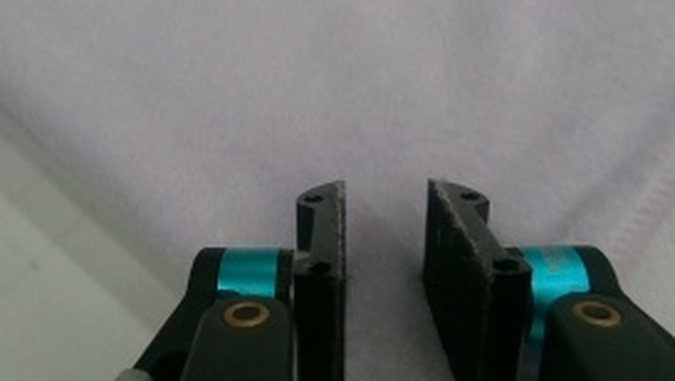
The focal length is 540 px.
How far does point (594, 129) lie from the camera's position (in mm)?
132

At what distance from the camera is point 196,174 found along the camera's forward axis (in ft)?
0.447

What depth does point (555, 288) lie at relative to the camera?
0.245 ft

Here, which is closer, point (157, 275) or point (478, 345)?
point (478, 345)

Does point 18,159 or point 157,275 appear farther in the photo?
point 18,159

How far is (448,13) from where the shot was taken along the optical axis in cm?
15.9

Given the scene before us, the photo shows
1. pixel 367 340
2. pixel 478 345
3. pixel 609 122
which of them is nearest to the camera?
pixel 478 345

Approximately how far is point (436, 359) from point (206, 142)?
80mm

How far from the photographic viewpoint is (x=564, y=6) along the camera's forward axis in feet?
0.510

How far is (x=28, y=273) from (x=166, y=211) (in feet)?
0.115

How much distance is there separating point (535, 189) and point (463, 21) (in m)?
0.059

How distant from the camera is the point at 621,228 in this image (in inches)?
4.61

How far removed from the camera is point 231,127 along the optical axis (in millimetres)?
143

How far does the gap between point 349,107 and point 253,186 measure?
1.32 inches

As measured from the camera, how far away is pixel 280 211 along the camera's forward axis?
12.8 centimetres

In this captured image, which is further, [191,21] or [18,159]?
[191,21]

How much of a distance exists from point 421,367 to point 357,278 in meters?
0.023

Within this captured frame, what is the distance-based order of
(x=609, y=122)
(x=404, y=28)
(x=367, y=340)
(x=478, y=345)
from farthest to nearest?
1. (x=404, y=28)
2. (x=609, y=122)
3. (x=367, y=340)
4. (x=478, y=345)

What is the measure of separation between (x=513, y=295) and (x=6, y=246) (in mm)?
120

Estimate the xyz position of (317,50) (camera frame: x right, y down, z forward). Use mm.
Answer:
(-6, -40, 156)

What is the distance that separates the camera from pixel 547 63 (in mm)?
145

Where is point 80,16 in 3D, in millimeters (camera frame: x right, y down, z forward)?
(-84, -57, 175)

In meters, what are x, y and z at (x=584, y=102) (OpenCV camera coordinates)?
(0.062, -0.022, 0.137)
